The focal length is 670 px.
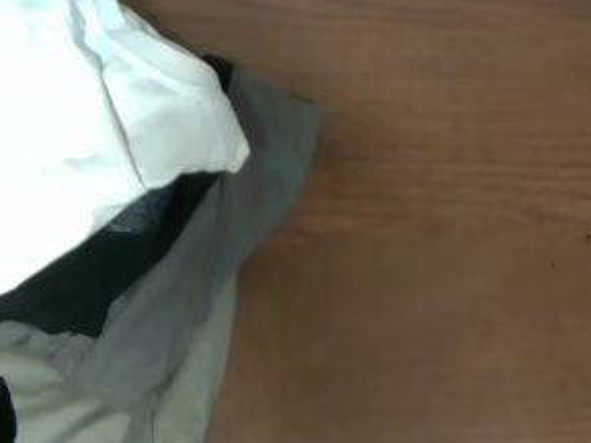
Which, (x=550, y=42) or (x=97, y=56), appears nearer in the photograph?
(x=97, y=56)

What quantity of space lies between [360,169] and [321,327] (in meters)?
0.130

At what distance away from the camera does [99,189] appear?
372mm

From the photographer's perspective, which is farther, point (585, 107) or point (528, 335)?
point (585, 107)

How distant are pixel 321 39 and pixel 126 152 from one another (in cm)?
26.6

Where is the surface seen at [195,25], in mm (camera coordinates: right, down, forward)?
(-87, -174, 583)

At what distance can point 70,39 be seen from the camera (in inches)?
15.38

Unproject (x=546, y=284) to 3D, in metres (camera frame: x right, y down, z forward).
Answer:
(0.190, 0.047, 0.499)

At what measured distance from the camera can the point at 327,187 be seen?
1.730ft

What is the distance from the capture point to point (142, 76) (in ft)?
1.268

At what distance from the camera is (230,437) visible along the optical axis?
0.463m

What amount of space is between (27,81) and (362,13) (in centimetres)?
31.5

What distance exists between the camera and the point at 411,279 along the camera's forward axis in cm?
50.0

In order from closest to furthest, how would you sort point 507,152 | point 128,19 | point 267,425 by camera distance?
point 128,19 → point 267,425 → point 507,152

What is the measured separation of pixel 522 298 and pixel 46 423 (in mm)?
334

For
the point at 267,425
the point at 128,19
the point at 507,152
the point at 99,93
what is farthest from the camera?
the point at 507,152

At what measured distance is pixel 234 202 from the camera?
0.482 meters

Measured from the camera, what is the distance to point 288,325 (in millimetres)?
489

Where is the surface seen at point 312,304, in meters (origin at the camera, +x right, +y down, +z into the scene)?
(0.014, 0.060, 0.494)

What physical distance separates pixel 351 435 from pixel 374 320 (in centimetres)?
8.0

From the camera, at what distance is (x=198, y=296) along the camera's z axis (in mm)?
440

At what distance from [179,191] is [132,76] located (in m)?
0.080
